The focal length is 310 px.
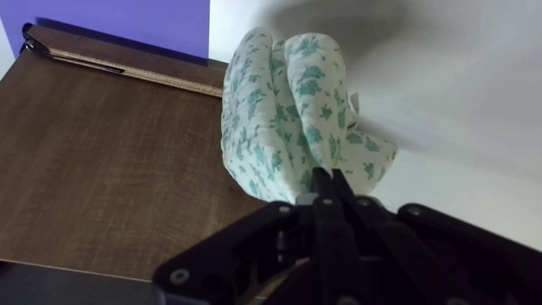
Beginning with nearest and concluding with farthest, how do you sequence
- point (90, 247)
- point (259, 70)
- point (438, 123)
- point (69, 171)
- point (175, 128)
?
1. point (259, 70)
2. point (90, 247)
3. point (69, 171)
4. point (175, 128)
5. point (438, 123)

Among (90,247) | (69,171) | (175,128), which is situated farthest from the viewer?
(175,128)

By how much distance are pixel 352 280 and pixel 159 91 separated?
375mm

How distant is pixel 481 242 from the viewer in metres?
0.103

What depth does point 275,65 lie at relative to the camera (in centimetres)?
21.4

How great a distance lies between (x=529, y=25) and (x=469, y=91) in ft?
0.326

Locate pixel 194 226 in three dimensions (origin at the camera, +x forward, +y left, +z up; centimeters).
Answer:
(32.5, 8.2, -7.6)

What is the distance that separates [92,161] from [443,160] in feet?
1.716

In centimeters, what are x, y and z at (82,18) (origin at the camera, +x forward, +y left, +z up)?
(39.2, 23.9, 17.1)

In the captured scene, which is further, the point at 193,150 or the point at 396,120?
the point at 396,120

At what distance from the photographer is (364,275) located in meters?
0.079

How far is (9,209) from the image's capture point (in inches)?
11.62

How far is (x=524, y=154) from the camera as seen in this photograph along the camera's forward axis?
51.8cm

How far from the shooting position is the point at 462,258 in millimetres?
105

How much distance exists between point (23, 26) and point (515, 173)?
0.772 m

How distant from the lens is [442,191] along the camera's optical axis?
22.83 inches

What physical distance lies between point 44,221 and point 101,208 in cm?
4.9

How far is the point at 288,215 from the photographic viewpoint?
0.381 ft

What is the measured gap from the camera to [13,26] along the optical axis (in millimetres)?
401

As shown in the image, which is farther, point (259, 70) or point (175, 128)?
point (175, 128)

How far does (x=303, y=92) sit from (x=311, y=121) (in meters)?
0.021

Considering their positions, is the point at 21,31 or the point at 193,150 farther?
the point at 21,31

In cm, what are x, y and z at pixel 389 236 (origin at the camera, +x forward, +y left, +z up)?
(9.8, -3.7, -2.6)
